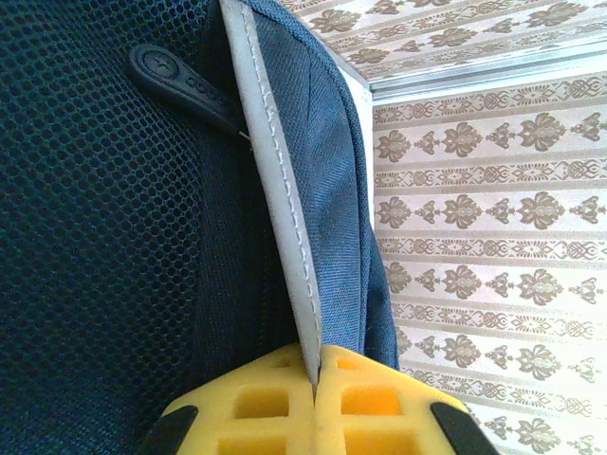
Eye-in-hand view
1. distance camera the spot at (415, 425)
About 5.8 cm.
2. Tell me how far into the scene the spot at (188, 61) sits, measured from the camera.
About 10.1 cm.
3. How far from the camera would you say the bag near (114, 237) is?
About 8.4 cm.
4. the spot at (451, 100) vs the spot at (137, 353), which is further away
The spot at (451, 100).
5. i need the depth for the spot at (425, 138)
About 75.8 cm.
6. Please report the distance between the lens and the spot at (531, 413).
About 69.2 cm.
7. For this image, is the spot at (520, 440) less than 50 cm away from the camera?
Nope.
